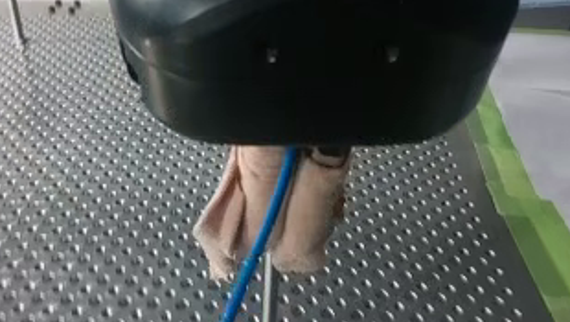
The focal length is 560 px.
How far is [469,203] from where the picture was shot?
495mm

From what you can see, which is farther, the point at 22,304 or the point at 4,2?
the point at 4,2

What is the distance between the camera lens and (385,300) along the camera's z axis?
39.1cm

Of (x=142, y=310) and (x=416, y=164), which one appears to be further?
(x=416, y=164)

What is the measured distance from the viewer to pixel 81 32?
2.555ft

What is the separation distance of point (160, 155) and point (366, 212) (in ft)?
0.663

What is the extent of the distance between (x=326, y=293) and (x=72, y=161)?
0.273 metres

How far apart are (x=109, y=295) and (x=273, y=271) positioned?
14.6cm

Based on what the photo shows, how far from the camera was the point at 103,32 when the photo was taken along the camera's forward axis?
0.783m

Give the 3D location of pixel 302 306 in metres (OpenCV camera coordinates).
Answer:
(0.012, 0.100, 0.381)

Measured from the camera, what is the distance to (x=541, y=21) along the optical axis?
2.917 ft

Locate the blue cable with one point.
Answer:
(247, 278)

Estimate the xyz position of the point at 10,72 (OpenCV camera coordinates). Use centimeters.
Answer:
(-33.0, -10.6, 66.3)

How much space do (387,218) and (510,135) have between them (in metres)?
0.211

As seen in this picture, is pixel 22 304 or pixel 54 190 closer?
pixel 22 304

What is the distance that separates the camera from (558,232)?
0.467 metres

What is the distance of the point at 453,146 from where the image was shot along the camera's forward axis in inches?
22.56

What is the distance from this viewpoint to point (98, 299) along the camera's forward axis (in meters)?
0.378

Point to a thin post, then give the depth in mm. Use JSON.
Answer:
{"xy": [265, 315], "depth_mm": 319}
